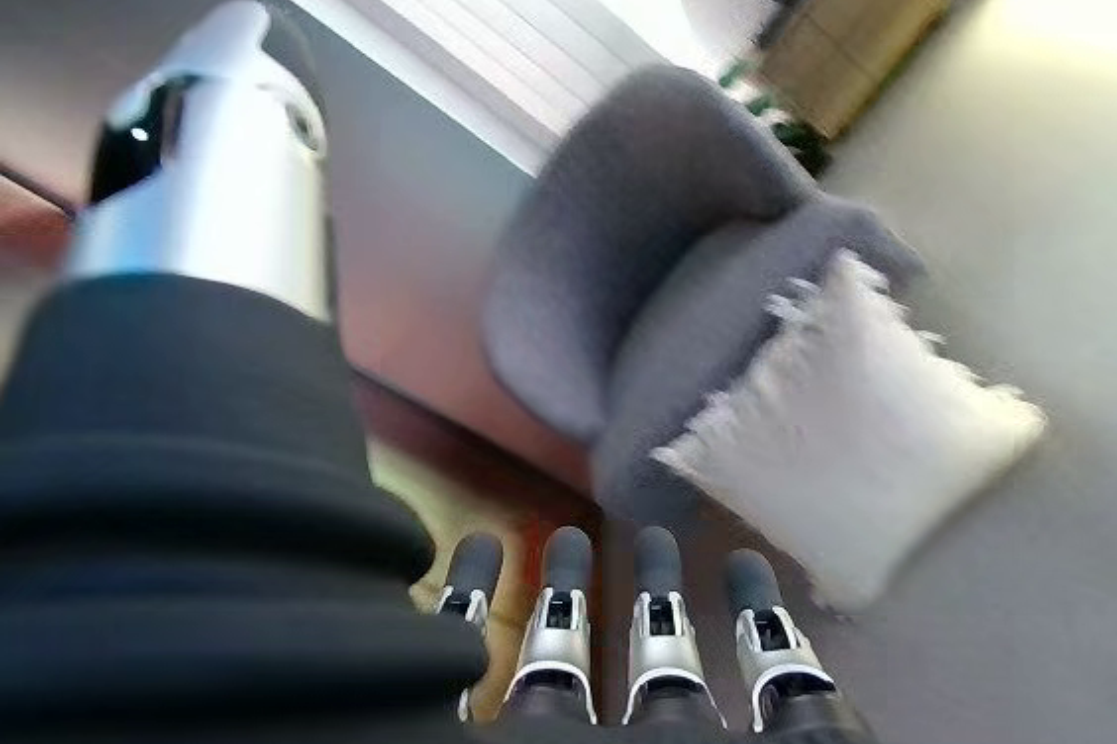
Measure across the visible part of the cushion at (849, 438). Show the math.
Physical size ≈ 36.0 cm
Edge pixels: (766, 535), (930, 345)
Apparent size = √((930 - 766)² + (535 - 345)²) = 251 px
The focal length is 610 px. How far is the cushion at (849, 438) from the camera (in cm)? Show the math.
Depth = focal length · physical size / apparent size = 610 · 36.0 / 251 = 87.5 cm
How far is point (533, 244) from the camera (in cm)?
150.3
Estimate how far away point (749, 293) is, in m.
1.009
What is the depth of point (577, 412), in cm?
125.8
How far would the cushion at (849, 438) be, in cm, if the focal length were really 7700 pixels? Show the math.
Depth = focal length · physical size / apparent size = 7700 · 36.0 / 251 = 1104.4 cm
